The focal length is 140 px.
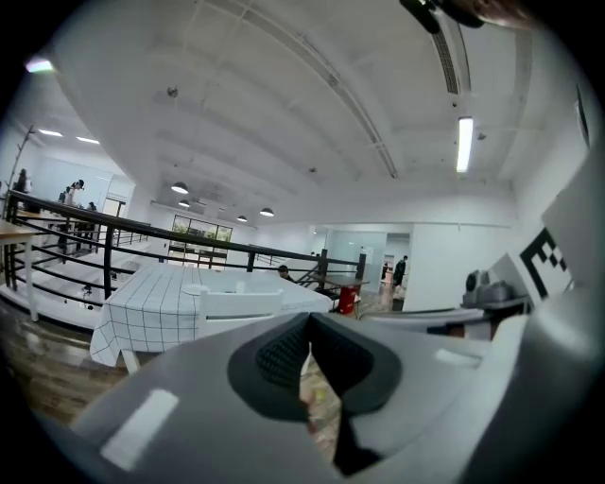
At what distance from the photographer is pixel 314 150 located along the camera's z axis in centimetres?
321.3

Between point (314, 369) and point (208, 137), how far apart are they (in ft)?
15.996

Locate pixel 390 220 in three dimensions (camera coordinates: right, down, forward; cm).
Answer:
(214.3, -52.8, 327.1)

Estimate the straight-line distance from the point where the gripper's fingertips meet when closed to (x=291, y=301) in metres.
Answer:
0.757

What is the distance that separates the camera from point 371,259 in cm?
477.2

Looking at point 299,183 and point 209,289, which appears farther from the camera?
point 299,183

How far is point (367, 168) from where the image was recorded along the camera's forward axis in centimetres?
347.9

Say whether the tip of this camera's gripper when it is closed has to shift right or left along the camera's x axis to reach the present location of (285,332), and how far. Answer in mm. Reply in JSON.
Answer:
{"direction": "left", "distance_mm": 19}

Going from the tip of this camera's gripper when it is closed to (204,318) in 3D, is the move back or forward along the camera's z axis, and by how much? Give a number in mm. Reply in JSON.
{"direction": "forward", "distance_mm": 340}

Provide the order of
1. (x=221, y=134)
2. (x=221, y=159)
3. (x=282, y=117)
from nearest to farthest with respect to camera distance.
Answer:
(x=282, y=117) → (x=221, y=134) → (x=221, y=159)

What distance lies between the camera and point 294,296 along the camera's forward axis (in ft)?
2.954

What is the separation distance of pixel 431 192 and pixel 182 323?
4.421 metres

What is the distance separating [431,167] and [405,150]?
3.055ft

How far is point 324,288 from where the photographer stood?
2.565 metres

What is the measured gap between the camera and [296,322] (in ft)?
0.284

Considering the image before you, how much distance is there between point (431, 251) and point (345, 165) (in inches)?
119.87

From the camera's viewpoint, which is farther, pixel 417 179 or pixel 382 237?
pixel 382 237

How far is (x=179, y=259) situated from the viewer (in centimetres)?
102.8

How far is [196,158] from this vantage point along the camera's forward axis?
11.001 feet

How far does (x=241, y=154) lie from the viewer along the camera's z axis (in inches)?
136.49

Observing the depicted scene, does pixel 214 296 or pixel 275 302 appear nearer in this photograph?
pixel 214 296

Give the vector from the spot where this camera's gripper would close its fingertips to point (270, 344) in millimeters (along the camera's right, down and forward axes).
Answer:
(-25, -2, -49)

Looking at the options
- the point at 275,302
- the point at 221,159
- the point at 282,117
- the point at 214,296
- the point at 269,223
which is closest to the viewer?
the point at 214,296

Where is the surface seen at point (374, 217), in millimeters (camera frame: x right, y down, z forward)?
(1827, -630, 3540)

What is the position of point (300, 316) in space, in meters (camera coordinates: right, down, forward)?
(-0.004, 0.054, 0.096)

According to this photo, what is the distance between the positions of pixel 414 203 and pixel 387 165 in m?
1.136

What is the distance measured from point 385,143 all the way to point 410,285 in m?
3.075
